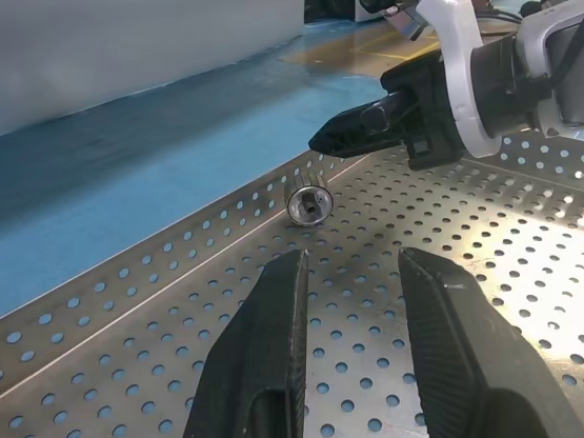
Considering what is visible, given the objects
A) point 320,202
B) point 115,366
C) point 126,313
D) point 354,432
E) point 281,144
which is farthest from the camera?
point 281,144

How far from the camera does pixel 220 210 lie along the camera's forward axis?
0.886 feet

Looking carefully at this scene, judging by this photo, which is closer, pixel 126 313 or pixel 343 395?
pixel 343 395

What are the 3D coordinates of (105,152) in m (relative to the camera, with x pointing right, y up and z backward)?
(-0.188, 0.067, -0.422)

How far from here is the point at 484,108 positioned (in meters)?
0.208

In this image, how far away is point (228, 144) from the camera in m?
0.417

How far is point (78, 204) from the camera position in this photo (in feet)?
1.119

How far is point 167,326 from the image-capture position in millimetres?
227

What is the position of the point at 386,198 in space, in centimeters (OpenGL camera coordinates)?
(7.2, 1.5, -31.1)

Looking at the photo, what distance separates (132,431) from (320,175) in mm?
220

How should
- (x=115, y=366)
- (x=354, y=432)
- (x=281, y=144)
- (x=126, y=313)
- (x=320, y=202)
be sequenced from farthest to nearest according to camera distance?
(x=281, y=144) → (x=320, y=202) → (x=126, y=313) → (x=115, y=366) → (x=354, y=432)

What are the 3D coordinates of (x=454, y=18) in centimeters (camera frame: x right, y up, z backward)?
(8.1, 10.0, -20.2)

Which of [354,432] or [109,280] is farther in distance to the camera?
[109,280]

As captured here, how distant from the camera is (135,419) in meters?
0.183

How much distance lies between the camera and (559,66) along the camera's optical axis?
183 millimetres

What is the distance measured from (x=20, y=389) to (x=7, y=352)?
19 millimetres

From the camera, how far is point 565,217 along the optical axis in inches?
10.80

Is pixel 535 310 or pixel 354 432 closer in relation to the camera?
pixel 354 432

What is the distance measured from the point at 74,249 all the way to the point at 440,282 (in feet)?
0.926

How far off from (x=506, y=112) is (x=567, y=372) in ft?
0.422

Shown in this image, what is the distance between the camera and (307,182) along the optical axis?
0.988ft

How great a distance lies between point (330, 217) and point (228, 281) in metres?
0.090

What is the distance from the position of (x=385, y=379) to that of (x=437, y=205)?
6.10 inches
